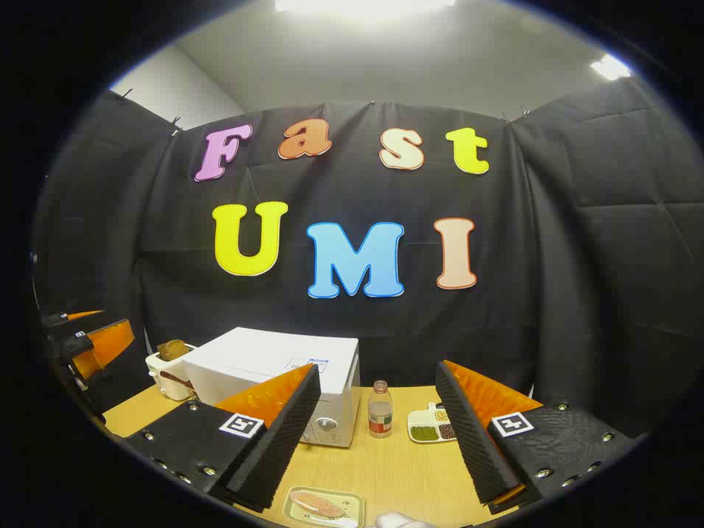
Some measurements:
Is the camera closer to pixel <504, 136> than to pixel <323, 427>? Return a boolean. false
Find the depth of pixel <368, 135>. 87 cm
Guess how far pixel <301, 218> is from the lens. 87 cm
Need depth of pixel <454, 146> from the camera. 86 cm
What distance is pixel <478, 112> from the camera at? 87 cm
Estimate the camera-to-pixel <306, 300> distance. 86 cm
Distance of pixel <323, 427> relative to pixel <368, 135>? 113 cm
